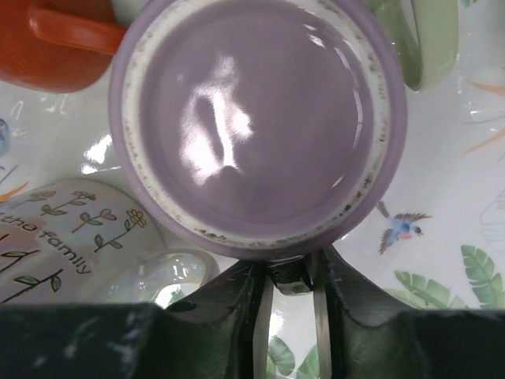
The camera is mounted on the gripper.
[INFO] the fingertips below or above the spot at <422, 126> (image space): below
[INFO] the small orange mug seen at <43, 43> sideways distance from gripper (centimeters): 9.9 to the left
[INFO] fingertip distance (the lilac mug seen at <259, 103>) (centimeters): 7.2
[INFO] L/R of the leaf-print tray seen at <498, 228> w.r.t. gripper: right
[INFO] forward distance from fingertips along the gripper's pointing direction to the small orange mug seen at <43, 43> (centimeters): 5.1
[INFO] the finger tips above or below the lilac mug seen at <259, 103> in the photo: below
